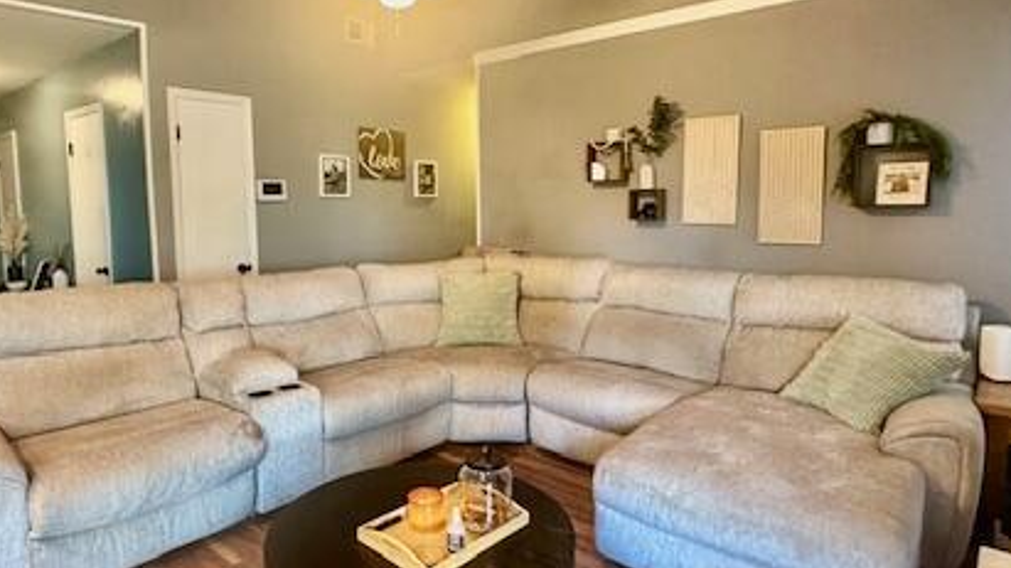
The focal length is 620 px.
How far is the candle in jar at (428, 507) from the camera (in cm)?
175.7
